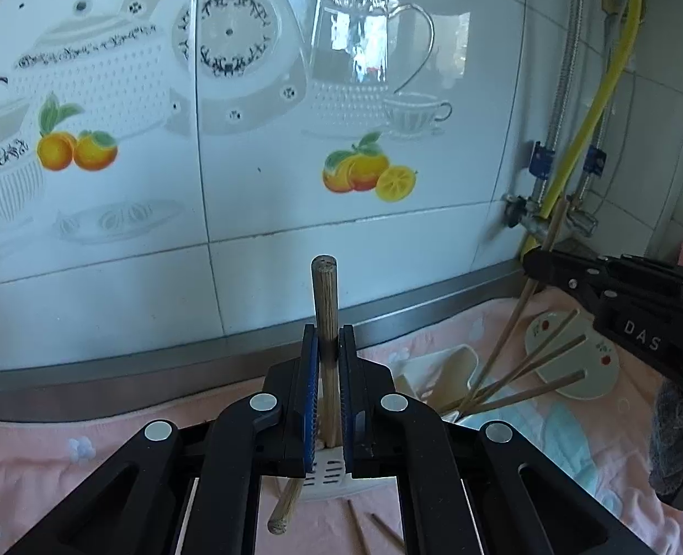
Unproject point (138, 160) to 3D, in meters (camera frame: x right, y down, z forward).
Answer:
(-0.143, -0.080, 0.199)

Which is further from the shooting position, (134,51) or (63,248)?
(63,248)

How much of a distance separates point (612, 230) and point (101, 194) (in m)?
0.756

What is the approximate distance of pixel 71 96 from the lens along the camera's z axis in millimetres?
147

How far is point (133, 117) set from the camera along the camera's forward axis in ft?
0.588

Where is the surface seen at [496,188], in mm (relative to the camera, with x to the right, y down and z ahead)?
(194, -107, 382)

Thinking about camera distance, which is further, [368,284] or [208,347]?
[368,284]

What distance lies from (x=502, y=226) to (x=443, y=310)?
14.6cm

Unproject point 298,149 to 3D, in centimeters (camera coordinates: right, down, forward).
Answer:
(-3.3, -9.9, 25.0)

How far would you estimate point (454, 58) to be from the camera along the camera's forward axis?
0.836ft

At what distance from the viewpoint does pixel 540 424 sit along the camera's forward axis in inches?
14.91

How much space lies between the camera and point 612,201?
18.85 inches

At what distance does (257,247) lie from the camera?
0.286m

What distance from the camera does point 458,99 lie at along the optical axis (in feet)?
0.933

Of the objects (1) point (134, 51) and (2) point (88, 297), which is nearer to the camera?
(1) point (134, 51)

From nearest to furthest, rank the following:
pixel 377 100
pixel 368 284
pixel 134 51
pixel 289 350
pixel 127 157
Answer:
pixel 134 51 < pixel 127 157 < pixel 377 100 < pixel 289 350 < pixel 368 284

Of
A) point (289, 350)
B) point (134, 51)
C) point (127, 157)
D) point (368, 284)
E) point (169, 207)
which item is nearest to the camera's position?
point (134, 51)

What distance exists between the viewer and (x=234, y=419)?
7.6 centimetres

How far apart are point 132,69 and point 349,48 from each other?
0.523ft

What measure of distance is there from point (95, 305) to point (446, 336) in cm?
41.4

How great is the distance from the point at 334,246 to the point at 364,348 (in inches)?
5.37

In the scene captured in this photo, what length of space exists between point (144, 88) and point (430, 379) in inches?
13.71

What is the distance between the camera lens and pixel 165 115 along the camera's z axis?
0.622 ft
